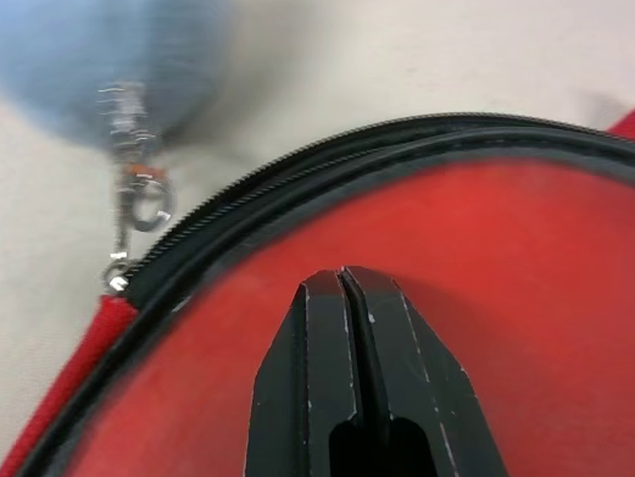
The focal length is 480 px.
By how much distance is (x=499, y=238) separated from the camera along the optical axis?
11.2 centimetres

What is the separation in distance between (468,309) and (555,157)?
4.7 centimetres

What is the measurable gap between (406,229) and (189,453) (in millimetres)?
67

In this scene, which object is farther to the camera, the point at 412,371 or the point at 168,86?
the point at 168,86

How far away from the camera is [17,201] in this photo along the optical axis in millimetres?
145

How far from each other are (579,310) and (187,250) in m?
0.084

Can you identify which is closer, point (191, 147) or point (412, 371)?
point (412, 371)

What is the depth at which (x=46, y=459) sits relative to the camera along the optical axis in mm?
91

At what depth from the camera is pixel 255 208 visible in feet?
0.367

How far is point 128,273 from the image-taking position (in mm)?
104

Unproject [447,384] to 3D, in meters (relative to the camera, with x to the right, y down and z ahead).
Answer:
(0.018, 0.020, 0.068)

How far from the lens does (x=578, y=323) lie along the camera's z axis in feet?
0.330

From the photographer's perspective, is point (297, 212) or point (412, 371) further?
point (297, 212)

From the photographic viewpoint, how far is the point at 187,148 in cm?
14.5

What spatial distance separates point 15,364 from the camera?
0.388 ft

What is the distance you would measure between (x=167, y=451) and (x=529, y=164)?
104 mm

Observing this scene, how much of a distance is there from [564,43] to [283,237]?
0.120 meters

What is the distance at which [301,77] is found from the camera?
0.535 feet

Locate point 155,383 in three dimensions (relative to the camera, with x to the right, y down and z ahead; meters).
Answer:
(-0.033, 0.030, 0.096)

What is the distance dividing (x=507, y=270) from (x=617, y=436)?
0.119ft

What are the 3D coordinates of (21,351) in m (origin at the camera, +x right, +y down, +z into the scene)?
(-0.077, 0.030, 0.120)
